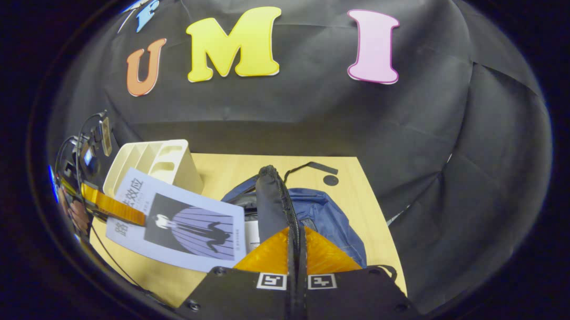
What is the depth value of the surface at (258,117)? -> 60.7 cm
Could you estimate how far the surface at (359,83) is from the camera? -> 47.5 cm
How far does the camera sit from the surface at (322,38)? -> 40.0 cm
